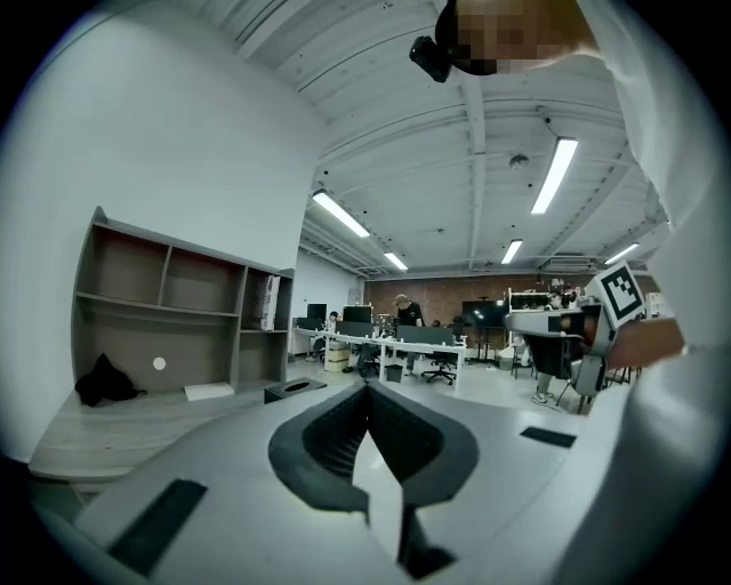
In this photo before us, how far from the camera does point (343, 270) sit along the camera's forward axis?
5830mm

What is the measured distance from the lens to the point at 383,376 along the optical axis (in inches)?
104.50

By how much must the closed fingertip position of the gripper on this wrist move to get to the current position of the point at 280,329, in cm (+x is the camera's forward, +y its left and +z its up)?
(73.5, 44.9, -13.2)

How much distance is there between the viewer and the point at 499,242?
3.322 m

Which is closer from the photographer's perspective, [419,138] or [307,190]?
[307,190]

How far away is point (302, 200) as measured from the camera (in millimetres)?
1066

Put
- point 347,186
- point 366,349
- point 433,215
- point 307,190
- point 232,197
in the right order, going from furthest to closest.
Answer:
point 366,349, point 433,215, point 347,186, point 307,190, point 232,197

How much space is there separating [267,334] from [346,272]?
17.158 feet

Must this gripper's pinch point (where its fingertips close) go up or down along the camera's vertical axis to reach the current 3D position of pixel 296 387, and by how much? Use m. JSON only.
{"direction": "down", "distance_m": 0.302}

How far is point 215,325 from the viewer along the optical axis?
617 mm

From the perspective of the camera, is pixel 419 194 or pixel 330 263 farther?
pixel 330 263

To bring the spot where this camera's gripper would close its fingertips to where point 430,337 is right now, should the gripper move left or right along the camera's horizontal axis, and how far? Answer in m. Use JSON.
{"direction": "right", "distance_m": 0.935}

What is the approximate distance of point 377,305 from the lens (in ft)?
19.835

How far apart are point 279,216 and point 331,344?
2860 millimetres

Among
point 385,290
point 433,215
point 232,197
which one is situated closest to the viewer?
point 232,197

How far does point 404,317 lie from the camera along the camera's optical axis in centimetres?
305.5

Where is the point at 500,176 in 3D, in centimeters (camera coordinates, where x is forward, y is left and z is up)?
(165.2, -181.1, 156.7)

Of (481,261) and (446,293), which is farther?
(446,293)

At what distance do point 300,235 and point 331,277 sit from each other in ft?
5.759

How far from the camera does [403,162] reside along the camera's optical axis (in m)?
1.797

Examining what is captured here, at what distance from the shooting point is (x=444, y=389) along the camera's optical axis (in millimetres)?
2461

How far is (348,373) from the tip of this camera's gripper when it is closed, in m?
3.568

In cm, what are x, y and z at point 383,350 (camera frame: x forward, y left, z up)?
(267.3, -30.5, -89.6)

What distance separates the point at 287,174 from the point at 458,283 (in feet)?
17.343

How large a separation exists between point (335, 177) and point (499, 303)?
190.58 inches

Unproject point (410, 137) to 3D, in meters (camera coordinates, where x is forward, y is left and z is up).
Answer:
(1.435, -0.499, 1.689)

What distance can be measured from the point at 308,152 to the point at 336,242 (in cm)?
280.2
